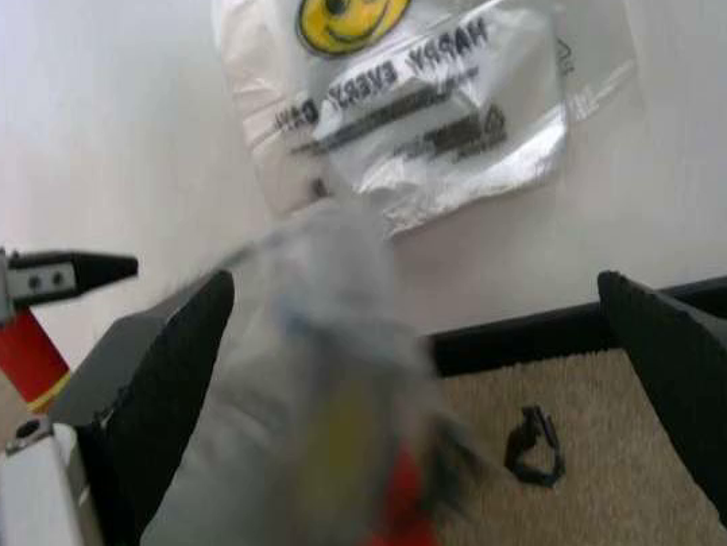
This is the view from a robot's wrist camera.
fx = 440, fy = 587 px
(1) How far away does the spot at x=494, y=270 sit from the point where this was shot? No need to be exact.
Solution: 0.51 metres
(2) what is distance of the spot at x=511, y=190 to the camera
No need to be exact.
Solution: 0.43 metres
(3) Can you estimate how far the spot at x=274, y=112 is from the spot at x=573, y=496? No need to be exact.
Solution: 0.41 metres
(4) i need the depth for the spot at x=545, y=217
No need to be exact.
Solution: 0.46 metres
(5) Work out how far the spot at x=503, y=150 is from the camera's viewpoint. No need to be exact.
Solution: 0.43 metres
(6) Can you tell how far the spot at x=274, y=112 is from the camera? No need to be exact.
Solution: 0.45 metres
